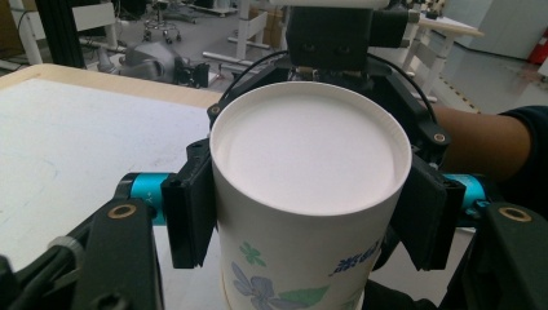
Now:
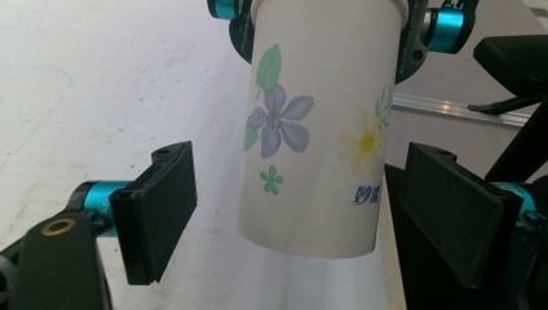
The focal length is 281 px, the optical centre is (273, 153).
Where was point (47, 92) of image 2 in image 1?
[29, 182]
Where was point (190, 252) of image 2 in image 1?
out of view
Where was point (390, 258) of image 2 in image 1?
out of view
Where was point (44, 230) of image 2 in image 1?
on the gripper
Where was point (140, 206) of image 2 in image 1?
on the gripper
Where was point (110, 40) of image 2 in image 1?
[103, 137]
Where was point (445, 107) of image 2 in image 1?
hidden
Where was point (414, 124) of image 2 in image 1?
hidden
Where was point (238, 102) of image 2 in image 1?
hidden
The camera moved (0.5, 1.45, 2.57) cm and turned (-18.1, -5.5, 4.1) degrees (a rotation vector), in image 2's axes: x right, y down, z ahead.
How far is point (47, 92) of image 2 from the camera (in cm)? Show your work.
Same point in image 1: (29, 182)
Lens distortion: small
Corrected for the turn = (29, 182) rotated by (18.1, 5.5, -4.1) degrees = (71, 109)
Parallax in x = 71 - 47 = 24 px
Pixels from centre = 71 - 273 = -202 px
Depth = (focal length * move right - pixels from centre * move ahead) / parallax = (281 * 0.5 - (-202) * 2.57) / 24 = (140.5 - (-519.14)) / 24 = 659.64 / 24 = 27.5 cm
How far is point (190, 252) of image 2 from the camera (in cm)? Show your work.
Same point in image 1: out of view, so can't triangulate
Estimated depth ≈ 18.9 cm
